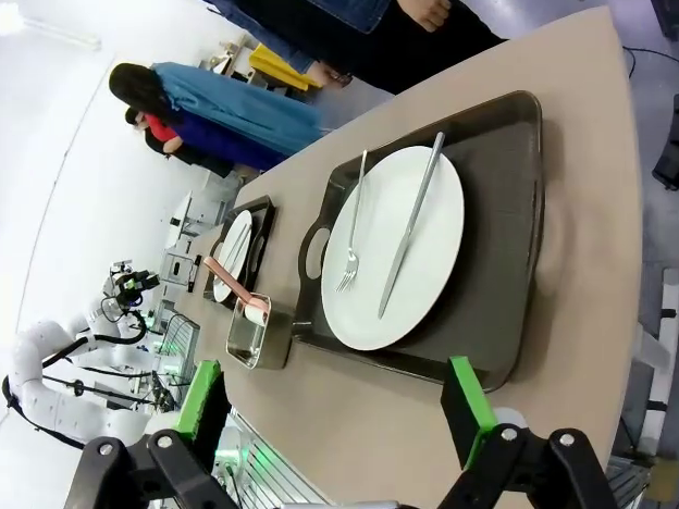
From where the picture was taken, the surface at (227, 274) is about 0.659 meters away.
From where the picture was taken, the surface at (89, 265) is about 4.292 meters away.
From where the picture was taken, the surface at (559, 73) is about 0.337 meters away.
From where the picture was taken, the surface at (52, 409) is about 0.748 meters away.
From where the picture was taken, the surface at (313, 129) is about 2.316 meters away.
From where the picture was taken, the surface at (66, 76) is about 4.063 meters away.
